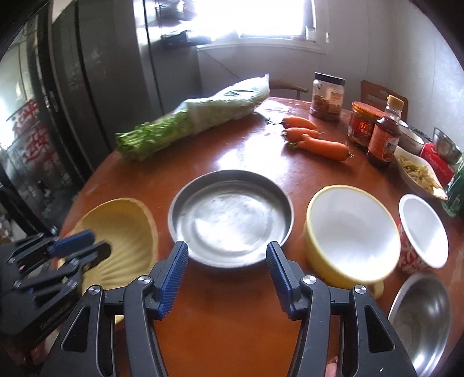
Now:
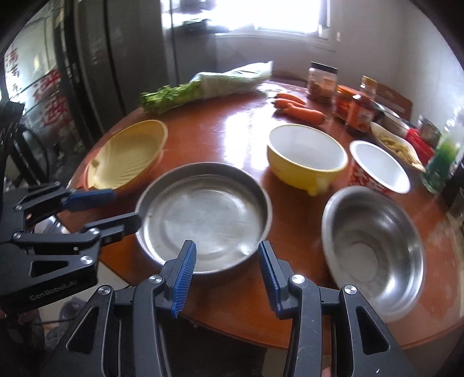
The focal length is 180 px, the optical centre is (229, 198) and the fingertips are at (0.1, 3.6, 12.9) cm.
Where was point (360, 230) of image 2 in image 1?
[405, 309]
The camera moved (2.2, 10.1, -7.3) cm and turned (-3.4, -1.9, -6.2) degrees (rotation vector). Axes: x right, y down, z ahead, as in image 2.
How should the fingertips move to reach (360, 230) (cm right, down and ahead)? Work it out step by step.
In image 1: (405, 309)
Lens distortion: too large to triangulate
Depth by eye ≈ 16.5 cm
Right of the camera ≈ 15.3 cm
Down from the camera ≈ 3.7 cm
Offset = (right, down, depth) − fingertips = (15.3, 3.7, 16.5) − (0.1, 3.6, 12.9) = (15.2, 0.1, 3.6) cm
Between the fingers? no
